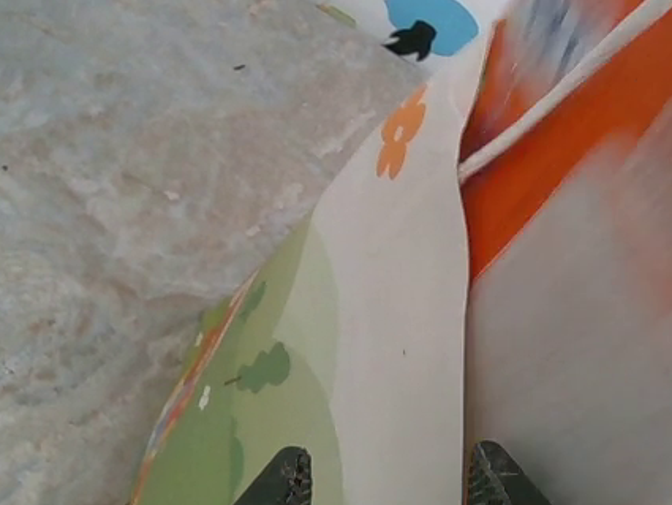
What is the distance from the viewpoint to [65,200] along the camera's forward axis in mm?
347

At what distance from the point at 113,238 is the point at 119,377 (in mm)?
77

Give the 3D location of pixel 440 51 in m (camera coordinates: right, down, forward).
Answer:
(0.096, -0.183, 0.563)

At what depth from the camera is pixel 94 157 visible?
363 mm

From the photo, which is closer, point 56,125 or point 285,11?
point 56,125

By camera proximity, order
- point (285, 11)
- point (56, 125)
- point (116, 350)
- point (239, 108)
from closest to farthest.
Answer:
point (116, 350) → point (56, 125) → point (239, 108) → point (285, 11)

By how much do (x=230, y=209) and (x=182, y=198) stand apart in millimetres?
30

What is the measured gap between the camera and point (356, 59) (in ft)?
1.67

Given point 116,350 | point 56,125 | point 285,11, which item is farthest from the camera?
point 285,11

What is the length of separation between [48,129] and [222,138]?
0.10m

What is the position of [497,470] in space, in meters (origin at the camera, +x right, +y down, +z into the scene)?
(0.022, 0.030, 0.084)

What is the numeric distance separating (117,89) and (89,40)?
0.03 meters

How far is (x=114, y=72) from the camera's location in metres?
0.39

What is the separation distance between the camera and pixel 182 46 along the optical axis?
1.385ft

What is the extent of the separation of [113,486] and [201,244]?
0.465 feet

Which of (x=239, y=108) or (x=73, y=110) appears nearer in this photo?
(x=73, y=110)

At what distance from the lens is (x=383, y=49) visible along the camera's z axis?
53.1cm

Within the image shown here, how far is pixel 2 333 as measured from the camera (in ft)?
1.01

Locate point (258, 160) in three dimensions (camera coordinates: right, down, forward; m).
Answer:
(-0.051, -0.061, 0.423)

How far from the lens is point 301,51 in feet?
1.57

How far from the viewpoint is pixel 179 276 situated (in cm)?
36.6

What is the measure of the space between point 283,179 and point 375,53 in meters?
0.17

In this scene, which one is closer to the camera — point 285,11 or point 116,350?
point 116,350
